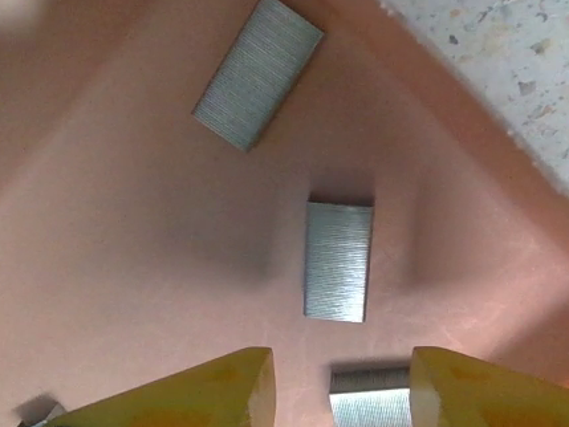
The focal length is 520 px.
### Estimate how far from the lens the surface at (426,44) is. (in centimeters) Leave out the unit.
8.9

### Depth reading at the surface at (246,394)? (in centimeters) Leave out the unit.
7.5

### distance the surface at (246,394) and the surface at (166,306)
(in centimeters) Leave out the unit.
4.8

### What depth does the camera see the surface at (77,288) at? (in centimeters) Leave out the unit.
12.0

